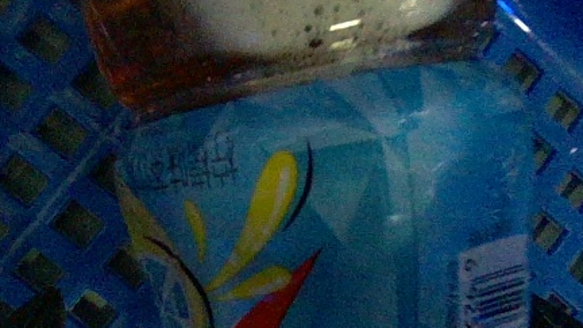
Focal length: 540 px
Which side should I shove the barcode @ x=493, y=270 from, right or left, so it slides out of the frame across the closer side edge? Left.
After exchanging the two side halves of this picture, would the left half contain the barcode? Yes.
